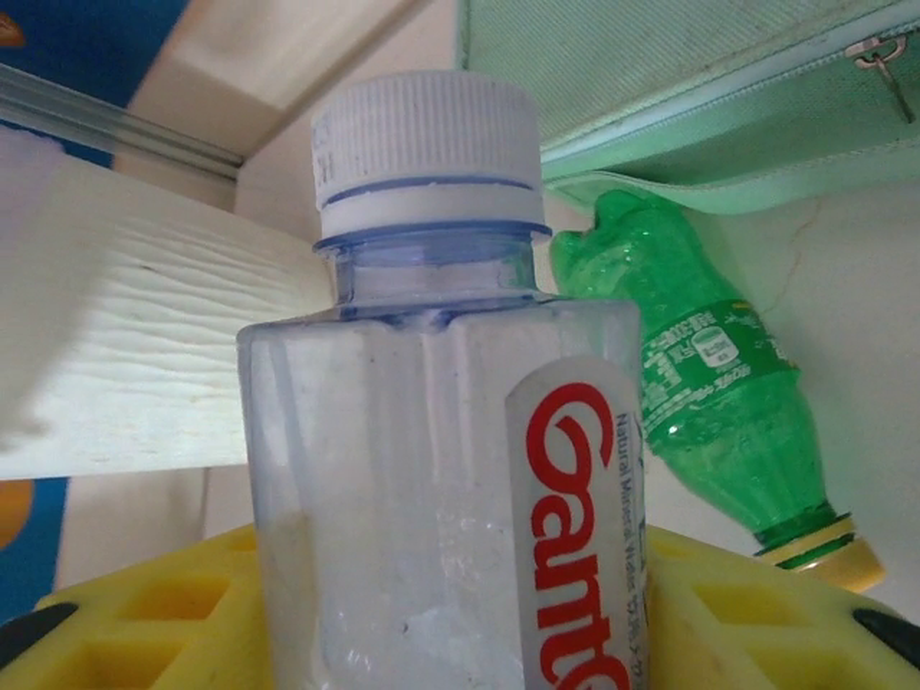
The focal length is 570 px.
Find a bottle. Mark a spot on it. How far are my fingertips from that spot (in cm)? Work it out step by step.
Where the fingertips would meet: pixel (465, 547), depth ~ 9.4 cm
Bottle: pixel (446, 439), depth ~ 5.8 cm
Ahead = object depth - fingertip depth = 5.8 - 9.4 = -3.6 cm
Right of the fingertips ~ -0.2 cm
Down from the fingertips ~ -2.4 cm
Straight-line distance = sqrt(ahead**2 + right**2 + down**2) = sqrt((-3.6)**2 + (-0.2)**2 + (-2.4)**2) = 4.3 cm
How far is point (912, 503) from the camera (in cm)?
18.7
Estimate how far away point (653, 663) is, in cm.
7.1
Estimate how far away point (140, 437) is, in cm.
39.7
